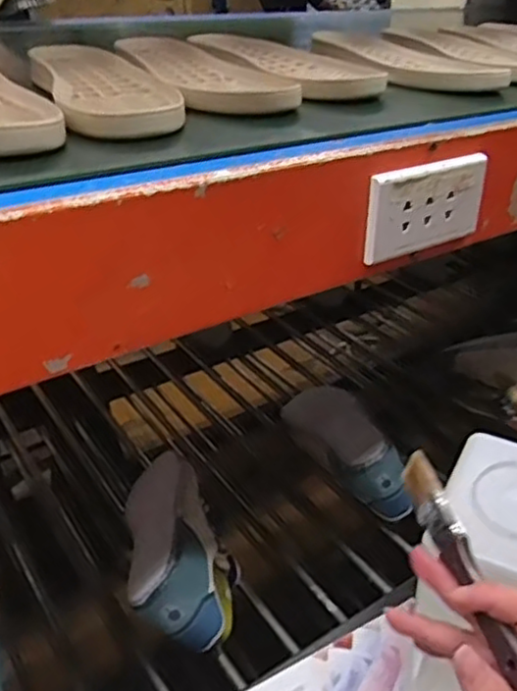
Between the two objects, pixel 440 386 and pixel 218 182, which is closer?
pixel 218 182

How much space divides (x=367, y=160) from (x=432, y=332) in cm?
99.7

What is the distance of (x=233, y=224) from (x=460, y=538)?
0.782ft

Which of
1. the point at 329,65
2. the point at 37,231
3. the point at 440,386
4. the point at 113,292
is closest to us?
the point at 37,231

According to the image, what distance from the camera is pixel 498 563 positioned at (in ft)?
1.75

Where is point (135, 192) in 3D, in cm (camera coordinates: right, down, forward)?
(-6.9, -8.8, 39.0)

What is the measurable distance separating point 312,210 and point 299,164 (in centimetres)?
3.8

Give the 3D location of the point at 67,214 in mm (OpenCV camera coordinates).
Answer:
(-103, -72, 373)

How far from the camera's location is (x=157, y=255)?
0.42m

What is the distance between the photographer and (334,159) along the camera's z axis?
0.46m

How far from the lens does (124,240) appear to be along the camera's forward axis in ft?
1.31

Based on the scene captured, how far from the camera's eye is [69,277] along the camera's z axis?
0.39 metres

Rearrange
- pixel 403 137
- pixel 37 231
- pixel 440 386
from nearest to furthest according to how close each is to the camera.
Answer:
pixel 37 231, pixel 403 137, pixel 440 386

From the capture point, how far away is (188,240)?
1.393ft

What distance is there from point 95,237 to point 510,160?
0.37 metres

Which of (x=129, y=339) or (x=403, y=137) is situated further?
(x=403, y=137)

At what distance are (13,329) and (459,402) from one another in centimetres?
119.4

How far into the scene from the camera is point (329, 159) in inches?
18.06

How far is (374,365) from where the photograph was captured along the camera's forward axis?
4.872 ft

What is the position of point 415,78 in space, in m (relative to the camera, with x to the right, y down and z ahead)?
(0.164, -0.281, 0.686)

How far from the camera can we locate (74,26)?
3.775ft

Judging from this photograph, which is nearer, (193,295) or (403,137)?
(193,295)

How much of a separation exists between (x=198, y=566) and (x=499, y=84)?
575 millimetres
